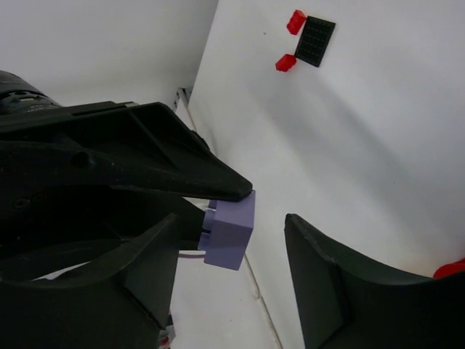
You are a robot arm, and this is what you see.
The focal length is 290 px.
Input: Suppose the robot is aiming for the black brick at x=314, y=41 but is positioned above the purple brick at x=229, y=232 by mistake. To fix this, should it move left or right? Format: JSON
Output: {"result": "right"}
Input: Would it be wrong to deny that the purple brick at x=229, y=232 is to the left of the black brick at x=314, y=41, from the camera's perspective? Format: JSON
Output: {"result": "yes"}
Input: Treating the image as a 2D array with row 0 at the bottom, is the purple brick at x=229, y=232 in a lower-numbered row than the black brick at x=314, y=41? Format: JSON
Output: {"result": "yes"}
